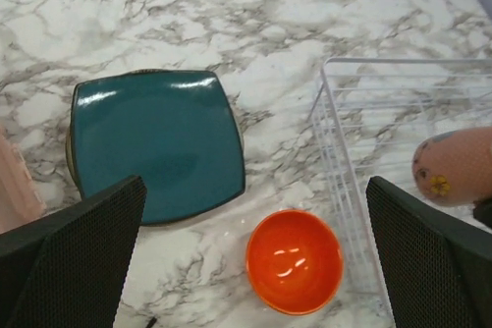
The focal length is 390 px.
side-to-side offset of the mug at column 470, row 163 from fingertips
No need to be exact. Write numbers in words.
Right: nineteen centimetres
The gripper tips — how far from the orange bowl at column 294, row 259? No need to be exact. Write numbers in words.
Thirty-three centimetres
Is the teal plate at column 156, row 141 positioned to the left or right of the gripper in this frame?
Left
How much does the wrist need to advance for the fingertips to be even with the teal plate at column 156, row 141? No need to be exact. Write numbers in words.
Twenty centimetres
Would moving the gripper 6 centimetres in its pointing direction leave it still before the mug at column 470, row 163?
Yes
